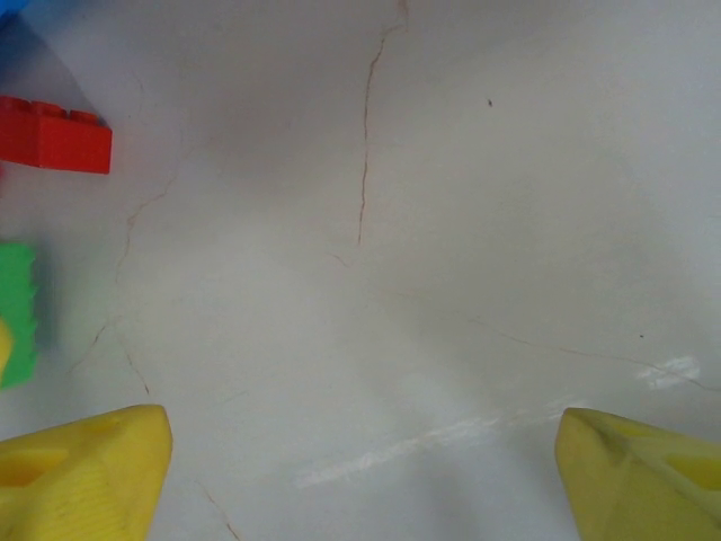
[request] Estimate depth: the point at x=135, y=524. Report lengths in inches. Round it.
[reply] 3 inches
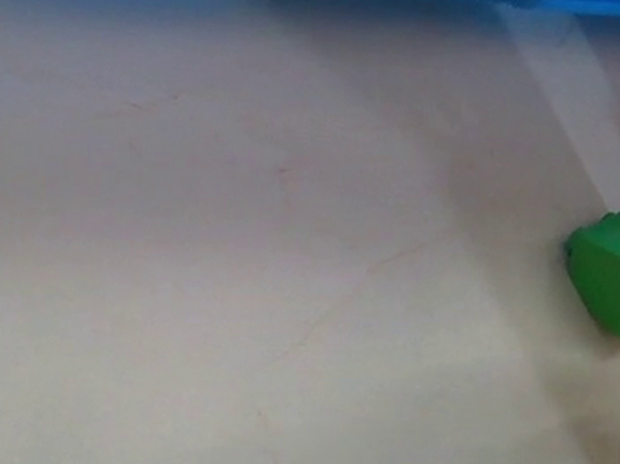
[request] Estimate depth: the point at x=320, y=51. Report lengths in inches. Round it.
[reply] 10 inches
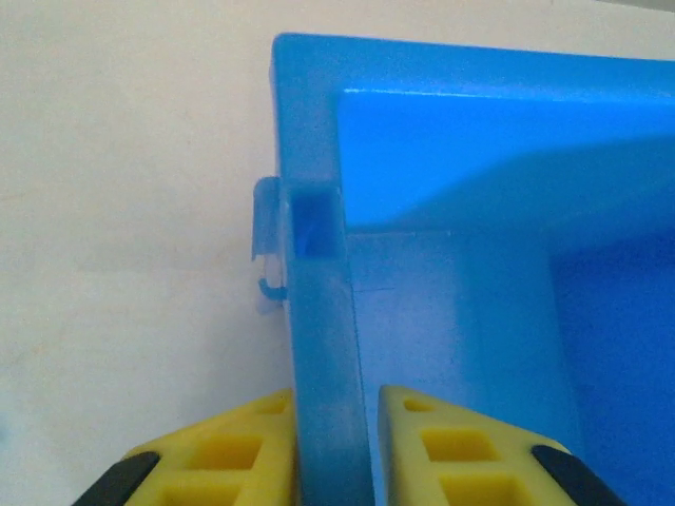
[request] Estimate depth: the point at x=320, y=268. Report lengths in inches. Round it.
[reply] 3 inches
